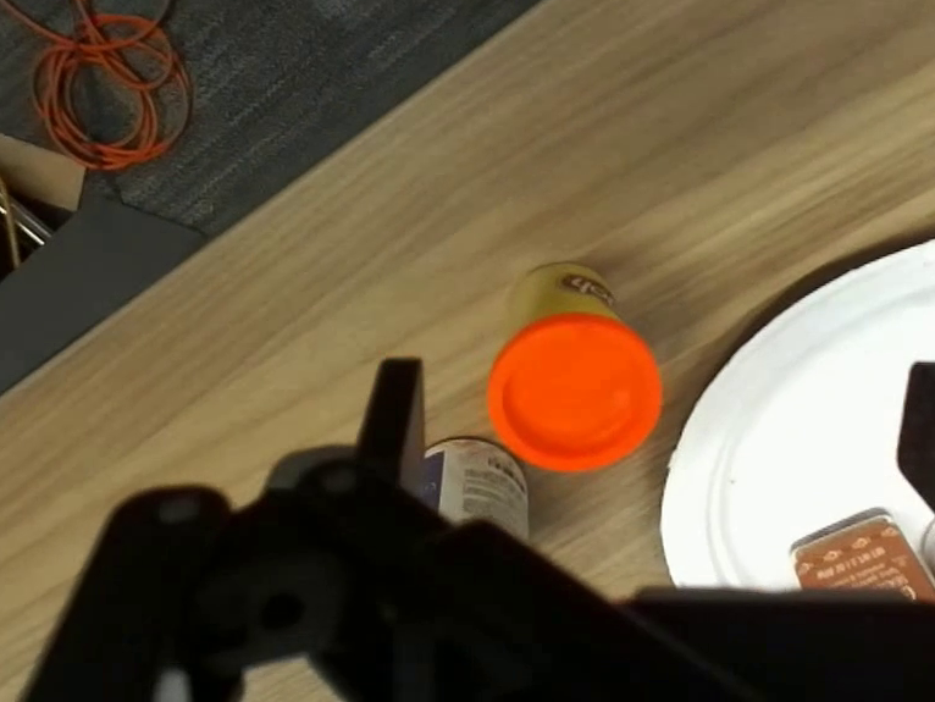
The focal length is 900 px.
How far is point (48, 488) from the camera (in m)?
0.344
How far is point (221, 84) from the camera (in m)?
1.353
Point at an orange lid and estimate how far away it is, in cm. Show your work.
Pixel: (576, 376)
Endpoints: (488, 392), (660, 392)
Apparent size = 660 - 488 = 172 px
Actual size: about 5.0 cm
Depth = focal length * actual size / apparent size = 900 * 5.0 / 172 = 26.2 cm
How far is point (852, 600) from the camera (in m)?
0.097
